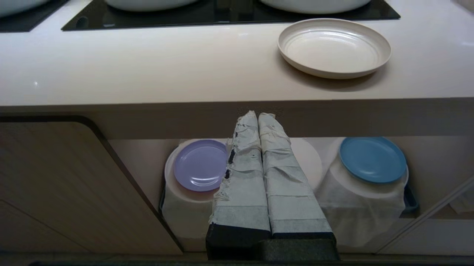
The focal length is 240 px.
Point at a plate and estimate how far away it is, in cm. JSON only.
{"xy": [331, 47], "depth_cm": 48.1}
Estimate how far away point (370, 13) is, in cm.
58.0
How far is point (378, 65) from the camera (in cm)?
39.1
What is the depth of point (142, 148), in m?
0.653
